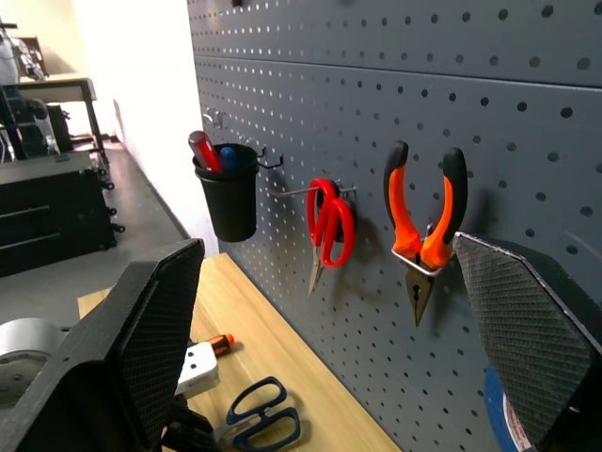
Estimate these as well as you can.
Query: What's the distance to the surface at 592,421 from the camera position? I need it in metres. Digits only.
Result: 0.062
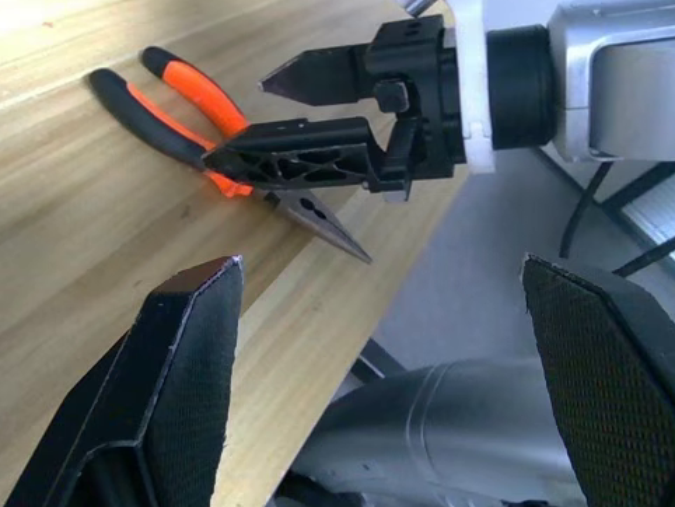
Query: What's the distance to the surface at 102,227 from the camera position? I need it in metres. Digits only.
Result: 0.239
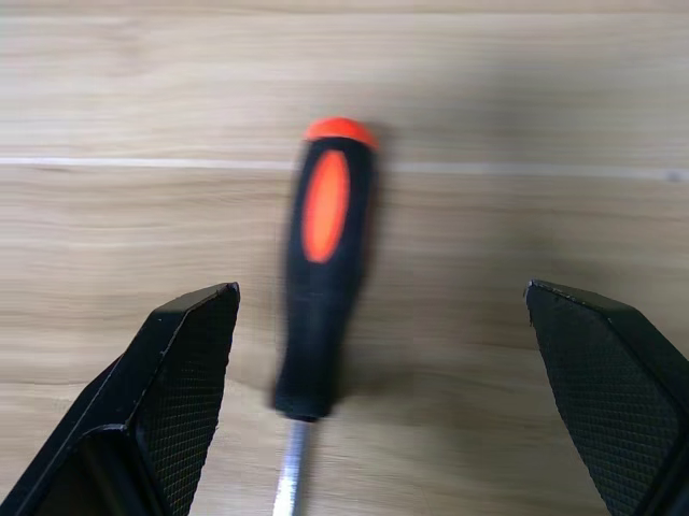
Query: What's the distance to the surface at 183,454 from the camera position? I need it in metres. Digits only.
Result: 0.070
